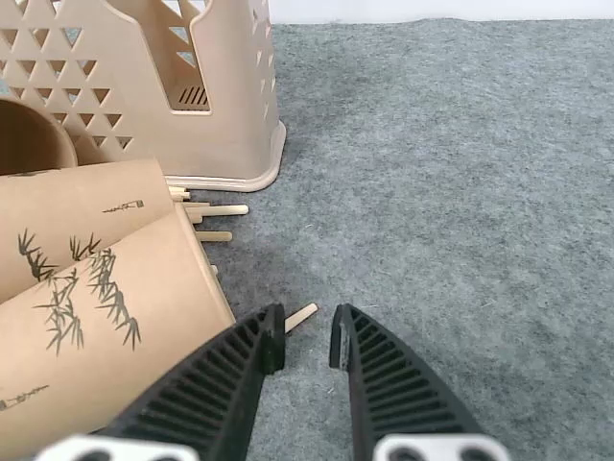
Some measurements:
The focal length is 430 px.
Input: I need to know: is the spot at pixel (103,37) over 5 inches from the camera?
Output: Yes.
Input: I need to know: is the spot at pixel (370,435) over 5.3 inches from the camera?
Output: No.
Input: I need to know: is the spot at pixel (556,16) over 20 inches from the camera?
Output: No.
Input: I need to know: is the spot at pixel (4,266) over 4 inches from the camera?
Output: Yes.
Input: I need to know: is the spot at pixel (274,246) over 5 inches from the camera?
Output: Yes.
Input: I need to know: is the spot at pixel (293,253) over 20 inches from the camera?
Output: No.
